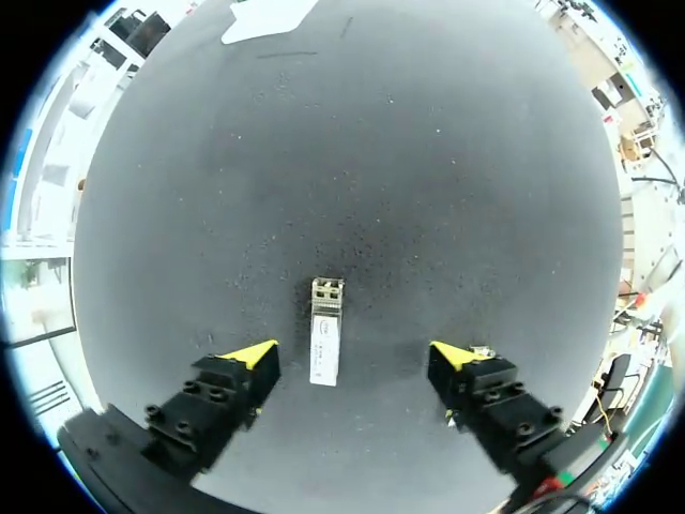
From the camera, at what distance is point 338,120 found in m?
0.109

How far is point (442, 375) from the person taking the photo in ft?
0.285

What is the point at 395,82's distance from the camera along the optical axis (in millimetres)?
108

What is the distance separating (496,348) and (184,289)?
0.632 ft

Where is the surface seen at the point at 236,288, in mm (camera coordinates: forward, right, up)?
(110, -63, -14)

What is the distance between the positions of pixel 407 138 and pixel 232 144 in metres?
0.104

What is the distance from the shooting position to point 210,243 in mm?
110

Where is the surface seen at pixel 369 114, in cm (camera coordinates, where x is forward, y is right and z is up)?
(10.9, 1.0, 8.4)

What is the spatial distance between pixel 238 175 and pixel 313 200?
49mm

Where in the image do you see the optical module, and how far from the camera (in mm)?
(324, 345), 102 mm

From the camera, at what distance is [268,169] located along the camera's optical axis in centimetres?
11.0

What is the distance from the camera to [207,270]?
0.362ft

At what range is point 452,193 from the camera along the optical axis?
0.108m

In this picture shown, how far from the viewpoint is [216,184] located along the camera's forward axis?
0.110 meters
